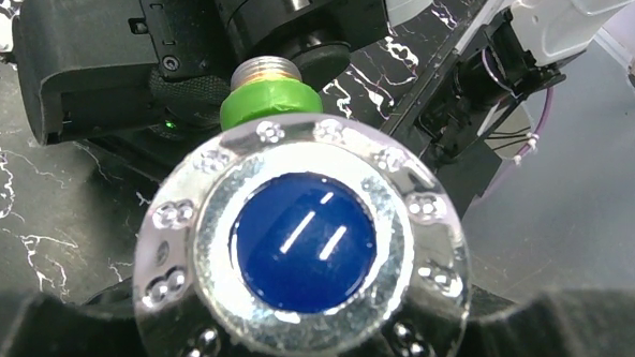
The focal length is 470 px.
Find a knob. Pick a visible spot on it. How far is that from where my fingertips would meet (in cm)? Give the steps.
Where the fingertips would meet: pixel (301, 205), depth ≈ 14.9 cm
Knob: pixel (303, 253), depth ≈ 6.5 cm
Ahead = object depth - fingertip depth = 6.5 - 14.9 = -8.4 cm
Right of the fingertips ≈ 0.2 cm
Down from the fingertips ≈ -0.3 cm
Straight-line distance = √(ahead² + right² + down²) = √((-8.4)² + 0.2² + (-0.3)²) = 8.4 cm
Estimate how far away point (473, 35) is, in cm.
59.6
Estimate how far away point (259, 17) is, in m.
0.169
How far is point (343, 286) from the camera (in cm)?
6.3
